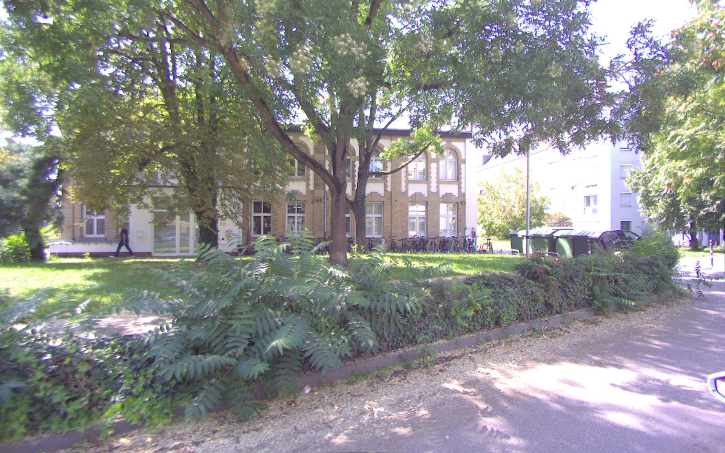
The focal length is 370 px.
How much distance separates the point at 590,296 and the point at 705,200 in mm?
26271

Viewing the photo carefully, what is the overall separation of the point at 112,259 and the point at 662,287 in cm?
1765

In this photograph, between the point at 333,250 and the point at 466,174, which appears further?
the point at 466,174

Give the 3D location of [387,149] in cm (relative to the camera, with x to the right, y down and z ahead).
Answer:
(123, -423, 2041)

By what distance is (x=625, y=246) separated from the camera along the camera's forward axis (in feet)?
28.7

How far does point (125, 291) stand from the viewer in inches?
277

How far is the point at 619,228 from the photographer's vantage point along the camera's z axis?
144 ft

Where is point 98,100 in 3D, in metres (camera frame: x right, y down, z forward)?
(-2.82, -1.31, 3.93)

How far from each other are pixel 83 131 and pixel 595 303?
1239 centimetres

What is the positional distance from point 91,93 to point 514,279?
18.5 ft

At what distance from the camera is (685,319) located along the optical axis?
6.14 meters

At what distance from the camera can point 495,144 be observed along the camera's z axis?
10.1 m

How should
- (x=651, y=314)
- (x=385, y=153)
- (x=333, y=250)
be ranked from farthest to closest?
(x=385, y=153)
(x=333, y=250)
(x=651, y=314)

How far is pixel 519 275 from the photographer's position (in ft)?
18.3

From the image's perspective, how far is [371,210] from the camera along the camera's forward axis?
2426cm

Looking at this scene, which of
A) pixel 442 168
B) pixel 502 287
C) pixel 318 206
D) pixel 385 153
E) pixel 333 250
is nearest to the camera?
pixel 502 287

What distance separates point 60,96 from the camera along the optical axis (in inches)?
150

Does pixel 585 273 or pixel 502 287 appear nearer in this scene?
pixel 502 287

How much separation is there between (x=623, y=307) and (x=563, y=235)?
1021 cm

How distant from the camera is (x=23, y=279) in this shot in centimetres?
847

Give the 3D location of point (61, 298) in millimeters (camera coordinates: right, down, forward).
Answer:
(-5193, 1131, 6361)

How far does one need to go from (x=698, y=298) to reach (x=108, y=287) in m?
12.2

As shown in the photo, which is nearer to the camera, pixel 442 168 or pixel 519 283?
pixel 519 283
